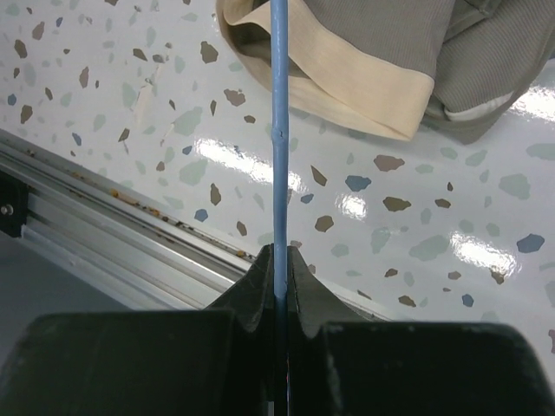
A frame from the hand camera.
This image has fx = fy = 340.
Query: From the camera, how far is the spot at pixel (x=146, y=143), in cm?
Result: 32.3
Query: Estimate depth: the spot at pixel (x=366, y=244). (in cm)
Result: 26.6
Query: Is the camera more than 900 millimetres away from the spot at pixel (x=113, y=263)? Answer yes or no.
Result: no
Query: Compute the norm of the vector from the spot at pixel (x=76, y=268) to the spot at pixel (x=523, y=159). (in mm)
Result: 440
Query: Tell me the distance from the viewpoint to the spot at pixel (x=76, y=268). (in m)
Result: 0.389
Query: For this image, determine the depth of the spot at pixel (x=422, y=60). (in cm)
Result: 19.5
